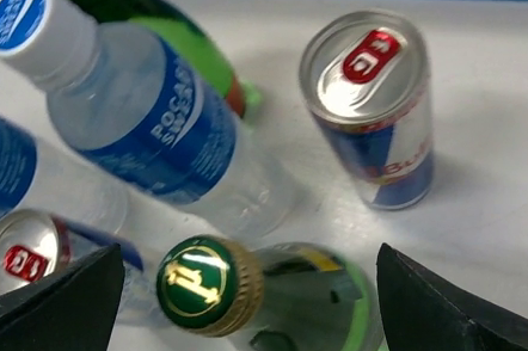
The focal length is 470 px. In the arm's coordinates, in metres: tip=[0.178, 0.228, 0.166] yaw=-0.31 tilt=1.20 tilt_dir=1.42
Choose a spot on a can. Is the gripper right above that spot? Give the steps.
Can: pixel (364, 67)
Spot straight below the gripper: (247, 259)
Gap right in the picture ~ 0.036 m
Gap up in the picture ~ 0.080 m
Picture right, in the arm's axes = (cos(yaw), sin(yaw)) = (cos(-0.31), sin(-0.31)) = (0.952, -0.305)
Picture up, in the arm's axes = (-sin(yaw), cos(yaw)) = (0.305, 0.952)
Move = gap right * picture right + gap up * picture up = 0.036 * (0.952, -0.305) + 0.080 * (0.305, 0.952) = (0.059, 0.065) m
Goal = tip + move = (0.178, 0.228) + (0.059, 0.065) = (0.237, 0.293) m
Length of the move = sqrt(0.059**2 + 0.065**2) = 0.088 m
Lined up (within 0.02 m)? 0.088 >= 0.02, so no
